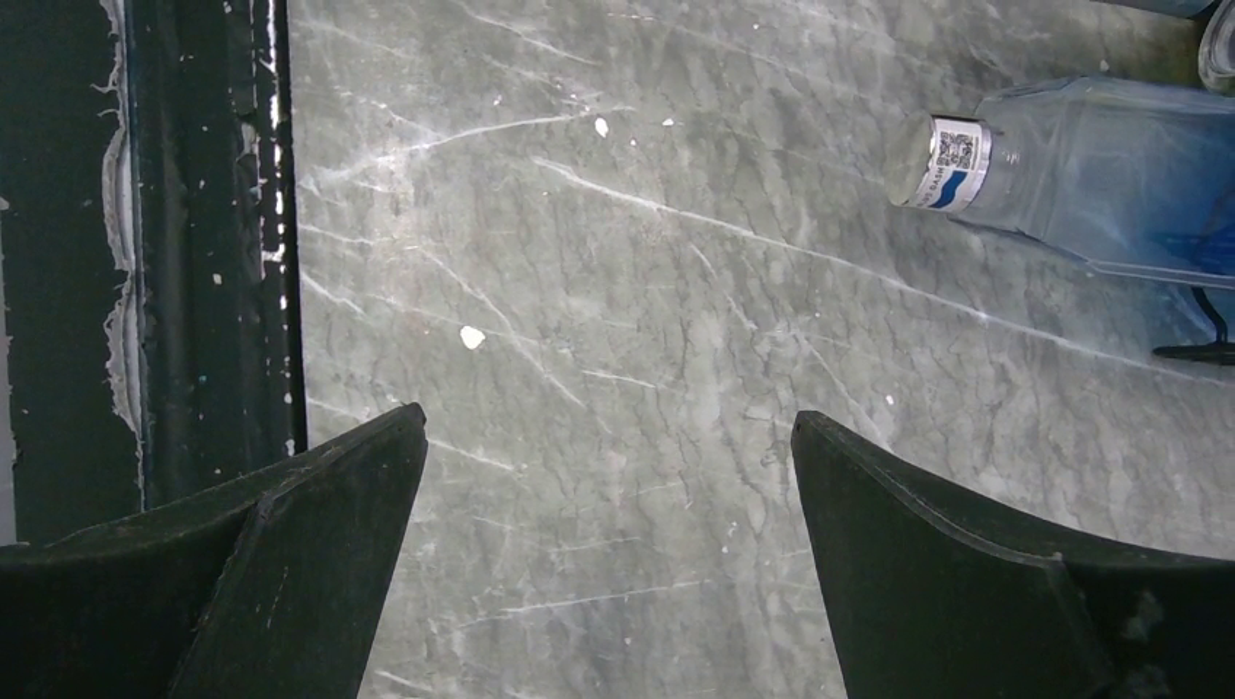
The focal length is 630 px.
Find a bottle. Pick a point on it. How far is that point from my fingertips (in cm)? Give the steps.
Where the fingertips would meet: at (604, 426), depth ~ 14.9 cm
Bottle: at (1087, 163), depth ~ 19.4 cm
Forward = object depth - fingertip depth = 19.4 - 14.9 = 4.5 cm
Right of the fingertips ~ 14.8 cm
Down from the fingertips ~ -7.5 cm
Total distance = sqrt(forward**2 + right**2 + down**2) = sqrt(4.5**2 + 14.8**2 + (-7.5)**2) = 17.2 cm
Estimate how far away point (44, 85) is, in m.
0.264
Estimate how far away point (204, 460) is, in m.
0.264
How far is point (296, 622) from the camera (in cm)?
9.5
